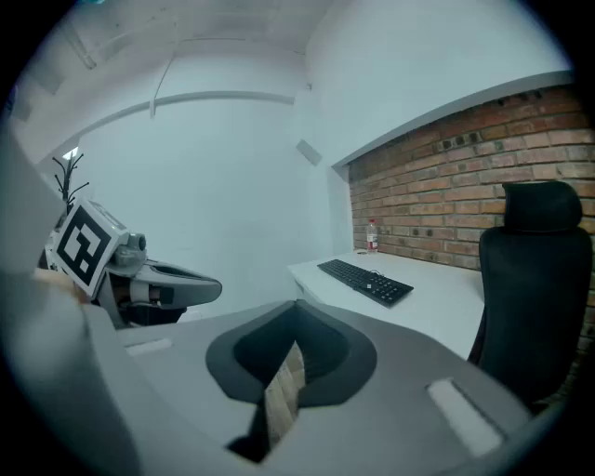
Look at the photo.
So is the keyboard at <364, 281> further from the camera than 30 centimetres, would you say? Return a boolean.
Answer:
True
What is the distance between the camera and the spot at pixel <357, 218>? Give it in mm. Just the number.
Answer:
1036
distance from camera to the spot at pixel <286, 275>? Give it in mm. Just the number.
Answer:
1072
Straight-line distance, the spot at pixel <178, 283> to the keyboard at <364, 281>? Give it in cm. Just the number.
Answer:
51.7
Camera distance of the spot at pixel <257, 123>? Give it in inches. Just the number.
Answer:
37.5
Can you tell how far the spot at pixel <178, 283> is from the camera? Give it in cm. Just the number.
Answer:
10.6
